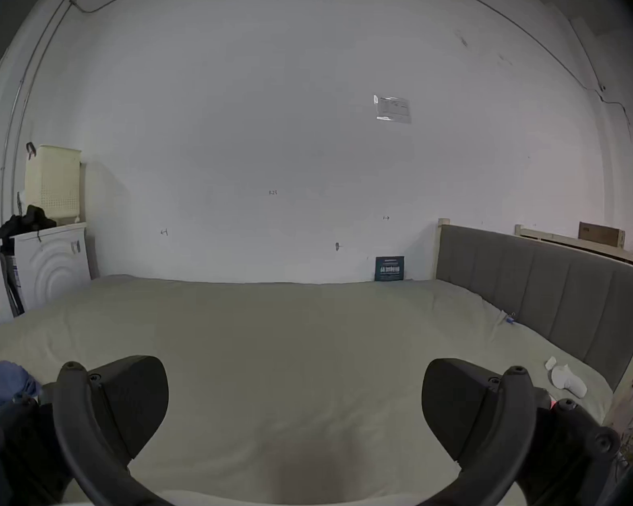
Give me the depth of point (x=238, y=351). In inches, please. about 21.8 in
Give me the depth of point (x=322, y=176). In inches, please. about 45.1 in
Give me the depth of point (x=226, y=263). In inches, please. about 46.3 in
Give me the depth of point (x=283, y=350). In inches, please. about 22.6 in
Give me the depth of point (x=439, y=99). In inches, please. about 43.8 in
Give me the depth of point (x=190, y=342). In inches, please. about 21.9 in
